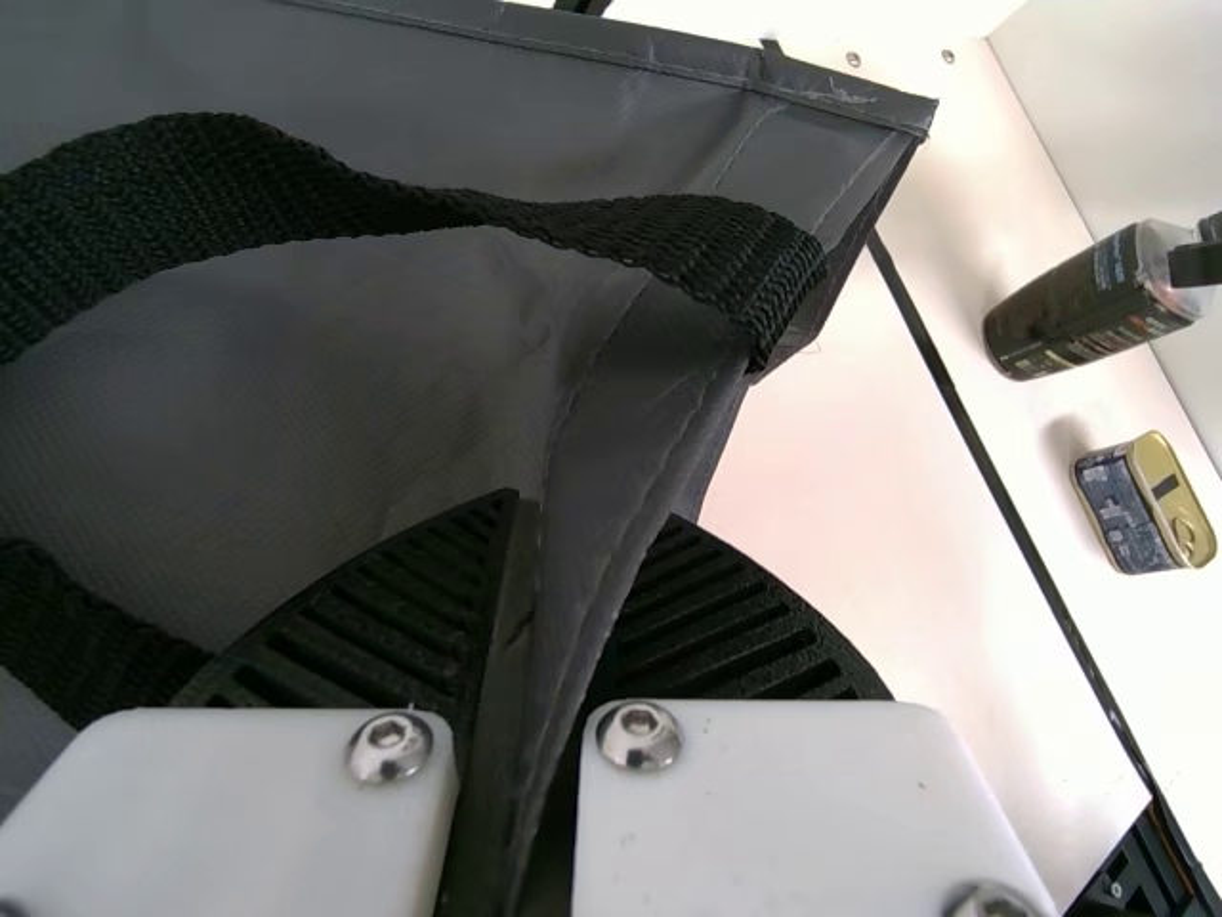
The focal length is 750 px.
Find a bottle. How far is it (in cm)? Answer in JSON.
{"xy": [1148, 281], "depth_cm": 45.5}
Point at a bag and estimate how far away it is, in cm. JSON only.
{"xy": [260, 409], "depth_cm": 19.6}
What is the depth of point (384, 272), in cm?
21.7
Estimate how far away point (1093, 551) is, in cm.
54.8
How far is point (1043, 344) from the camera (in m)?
0.521
